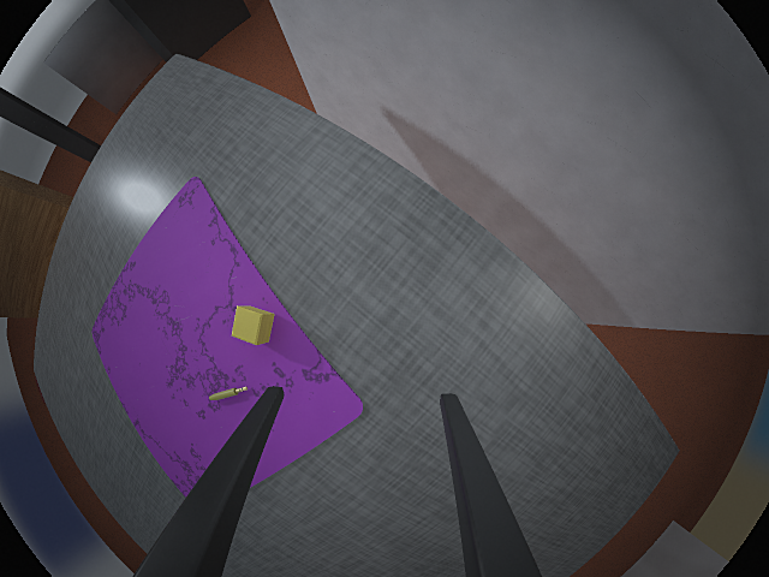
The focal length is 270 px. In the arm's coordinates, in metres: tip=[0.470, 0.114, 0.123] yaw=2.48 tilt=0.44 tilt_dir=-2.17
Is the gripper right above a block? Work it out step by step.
Block: at (252, 325)
Where the gripper would land: (379, 347)
Error right in the image ≈ -0.101 m
Error up in the image ≈ 0.017 m
Image right, in the arm's axes = (cos(yaw), sin(yaw)) = (cos(2.48), sin(2.48)) = (-0.789, 0.614)
Image up, in the arm's axes = (-sin(yaw), cos(yaw)) = (-0.614, -0.789)
Move = error right × image right + error up × image up = -0.101 × (-0.789, 0.614) + 0.017 × (-0.614, -0.789) = (0.069, -0.075) m
Target = tip + move = (0.470, 0.114) + (0.069, -0.075) = (0.539, 0.039) m
Length of the move = √(0.069² + (-0.075)²) = 0.102 m
Lined up (within 0.02 m)? 0.102 ≥ 0.02, so no
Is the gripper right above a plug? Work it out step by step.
Plug: at (226, 393)
Where the gripper would land: (379, 347)
Error right in the image ≈ -0.144 m
Error up in the image ≈ -0.054 m
Image right, in the arm's axes = (cos(yaw), sin(yaw)) = (cos(2.48), sin(2.48)) = (-0.789, 0.614)
Image up, in the arm's axes = (-sin(yaw), cos(yaw)) = (-0.614, -0.789)
Move = error right × image right + error up × image up = -0.144 × (-0.789, 0.614) + (-0.054) × (-0.614, -0.789) = (0.147, -0.046) m
Target = tip + move = (0.470, 0.114) + (0.147, -0.046) = (0.617, 0.068) m
Length of the move = √(0.147² + (-0.046)²) = 0.154 m
Lined up (within 0.02 m)? 0.154 ≥ 0.02, so no
